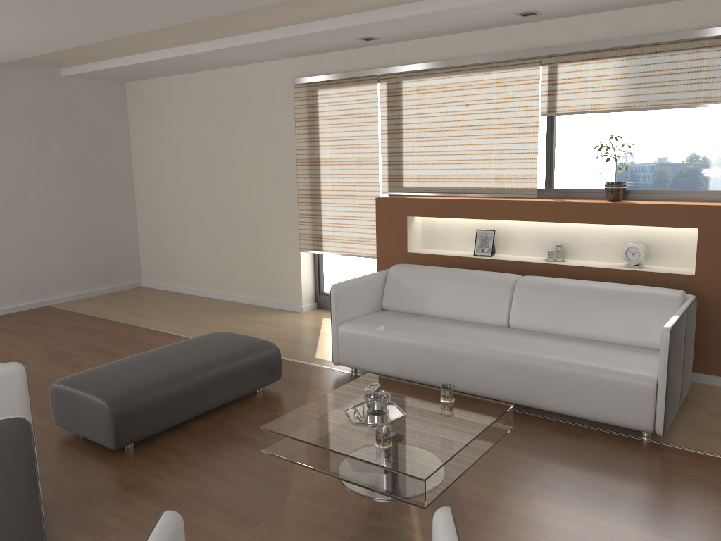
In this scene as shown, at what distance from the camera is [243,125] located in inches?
257

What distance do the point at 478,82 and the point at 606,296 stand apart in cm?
200

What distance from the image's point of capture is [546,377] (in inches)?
142

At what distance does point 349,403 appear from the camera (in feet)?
10.6

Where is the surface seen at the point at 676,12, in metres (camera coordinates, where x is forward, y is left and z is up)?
(4.08, -2.07, 1.68)

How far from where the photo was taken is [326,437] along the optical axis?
2.85 meters

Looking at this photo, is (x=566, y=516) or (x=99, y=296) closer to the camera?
(x=566, y=516)

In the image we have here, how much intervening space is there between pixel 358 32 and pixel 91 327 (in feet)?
12.1

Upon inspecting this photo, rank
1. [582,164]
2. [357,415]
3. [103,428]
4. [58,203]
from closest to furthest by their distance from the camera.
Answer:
[357,415] → [103,428] → [582,164] → [58,203]

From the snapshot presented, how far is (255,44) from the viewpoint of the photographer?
5242mm

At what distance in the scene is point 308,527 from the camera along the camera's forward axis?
2671mm

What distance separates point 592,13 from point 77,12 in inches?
137

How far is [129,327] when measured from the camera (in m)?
5.97

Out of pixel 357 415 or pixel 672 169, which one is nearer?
pixel 357 415

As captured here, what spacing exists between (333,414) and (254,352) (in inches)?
45.0

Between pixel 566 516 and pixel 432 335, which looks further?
pixel 432 335

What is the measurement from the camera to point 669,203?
4.27 m

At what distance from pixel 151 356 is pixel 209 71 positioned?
3.84 meters

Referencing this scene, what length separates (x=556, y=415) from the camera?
3.76 m

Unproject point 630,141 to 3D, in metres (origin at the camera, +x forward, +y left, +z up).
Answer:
(4.59, -1.99, 0.95)

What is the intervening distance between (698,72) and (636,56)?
41 centimetres

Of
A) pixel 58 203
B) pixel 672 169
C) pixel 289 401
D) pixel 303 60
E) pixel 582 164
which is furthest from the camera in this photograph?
pixel 58 203

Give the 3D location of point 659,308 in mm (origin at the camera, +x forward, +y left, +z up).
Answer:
(3793, -1815, -229)
